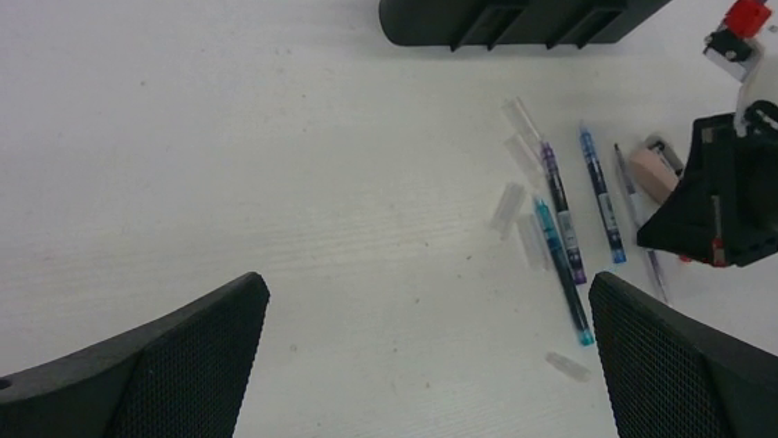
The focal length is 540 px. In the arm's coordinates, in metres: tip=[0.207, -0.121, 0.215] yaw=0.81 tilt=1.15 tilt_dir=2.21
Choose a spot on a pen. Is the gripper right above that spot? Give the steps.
Pen: pixel (543, 212)
Where the gripper would land: (315, 342)
Offset right in the picture ≈ 0.165 m
Offset up in the picture ≈ 0.101 m
Picture right, in the arm's axes = (cos(yaw), sin(yaw)) = (cos(0.81), sin(0.81)) = (0.689, 0.724)
Picture up, in the arm's axes = (-sin(yaw), cos(yaw)) = (-0.724, 0.689)
Move = offset right · picture right + offset up · picture up = 0.165 · (0.689, 0.724) + 0.101 · (-0.724, 0.689) = (0.041, 0.189) m
New position = tip + move = (0.207, -0.121) + (0.041, 0.189) = (0.248, 0.068) m
Distance to move = √(0.041² + 0.189²) = 0.193 m
Lined up (within 0.02 m)? 0.193 ≥ 0.02, so no
